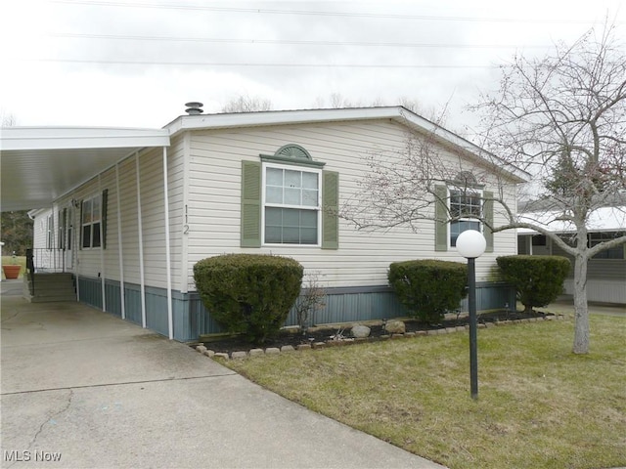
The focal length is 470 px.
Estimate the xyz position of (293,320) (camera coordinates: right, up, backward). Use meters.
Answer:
(-0.33, -1.49, -8.11)

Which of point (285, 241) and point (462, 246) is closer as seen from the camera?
point (462, 246)

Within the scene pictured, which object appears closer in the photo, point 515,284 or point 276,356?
point 276,356

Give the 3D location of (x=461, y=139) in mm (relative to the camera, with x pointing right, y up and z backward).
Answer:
(3000, 1931, -9539)

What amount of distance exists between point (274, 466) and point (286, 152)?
5.75 metres

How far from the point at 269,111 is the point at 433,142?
146 inches

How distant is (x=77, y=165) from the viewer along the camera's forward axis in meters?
9.11

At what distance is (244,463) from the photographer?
3264 mm

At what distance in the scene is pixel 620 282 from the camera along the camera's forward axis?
565 inches

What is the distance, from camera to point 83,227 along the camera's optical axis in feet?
42.0

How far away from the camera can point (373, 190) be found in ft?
28.9

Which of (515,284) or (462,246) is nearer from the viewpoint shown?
(462,246)

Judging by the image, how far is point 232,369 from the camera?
18.5 feet

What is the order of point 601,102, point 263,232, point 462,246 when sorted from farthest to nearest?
point 263,232 > point 601,102 > point 462,246

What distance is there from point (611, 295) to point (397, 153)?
9549mm

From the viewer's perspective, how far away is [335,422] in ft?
13.4

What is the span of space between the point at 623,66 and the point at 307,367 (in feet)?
18.8

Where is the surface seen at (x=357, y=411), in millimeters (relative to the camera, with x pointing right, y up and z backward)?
(410, -1637, -4344)

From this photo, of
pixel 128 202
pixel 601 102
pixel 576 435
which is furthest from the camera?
pixel 128 202

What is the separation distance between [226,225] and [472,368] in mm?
4269

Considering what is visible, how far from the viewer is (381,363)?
6.15m

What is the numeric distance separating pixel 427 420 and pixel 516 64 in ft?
17.5

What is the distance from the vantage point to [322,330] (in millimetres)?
8109
